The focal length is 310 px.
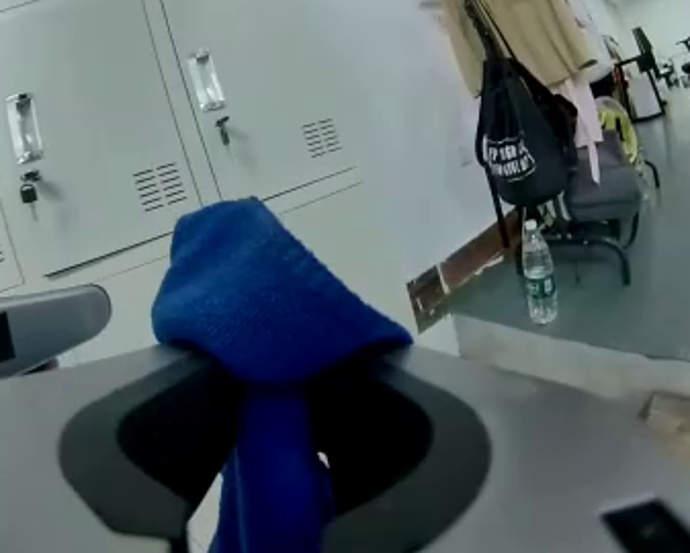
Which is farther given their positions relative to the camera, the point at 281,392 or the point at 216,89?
the point at 216,89

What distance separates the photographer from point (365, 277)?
1.996ft

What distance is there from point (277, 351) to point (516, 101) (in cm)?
109.7

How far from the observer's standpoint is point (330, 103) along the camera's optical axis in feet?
1.685

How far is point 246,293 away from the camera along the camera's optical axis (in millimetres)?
88

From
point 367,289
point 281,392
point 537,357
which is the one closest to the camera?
point 281,392

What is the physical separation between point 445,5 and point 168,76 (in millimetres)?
1430

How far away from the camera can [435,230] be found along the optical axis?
4.395 ft

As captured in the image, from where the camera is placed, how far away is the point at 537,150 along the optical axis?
87.7cm

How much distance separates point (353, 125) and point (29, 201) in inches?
40.85

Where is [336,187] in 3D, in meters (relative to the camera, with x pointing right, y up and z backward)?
(-0.012, 0.158, -0.546)

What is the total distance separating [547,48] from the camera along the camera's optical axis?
35.65 inches

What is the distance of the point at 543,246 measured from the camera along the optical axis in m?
0.936

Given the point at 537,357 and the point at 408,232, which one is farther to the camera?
the point at 408,232

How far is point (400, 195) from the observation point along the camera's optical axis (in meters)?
1.220

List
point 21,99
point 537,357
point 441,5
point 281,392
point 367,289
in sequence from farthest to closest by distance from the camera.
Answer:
point 441,5 > point 537,357 > point 367,289 > point 21,99 > point 281,392

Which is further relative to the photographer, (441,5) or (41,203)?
(441,5)

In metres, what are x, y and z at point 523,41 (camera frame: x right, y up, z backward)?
(0.772, 0.860, -0.966)

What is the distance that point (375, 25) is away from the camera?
1.077 meters

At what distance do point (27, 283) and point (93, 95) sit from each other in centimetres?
30.2

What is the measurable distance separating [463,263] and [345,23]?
46.29 inches

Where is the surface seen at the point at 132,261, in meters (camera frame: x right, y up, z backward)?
(-0.304, 0.007, -0.386)

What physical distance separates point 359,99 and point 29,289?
1.165 meters
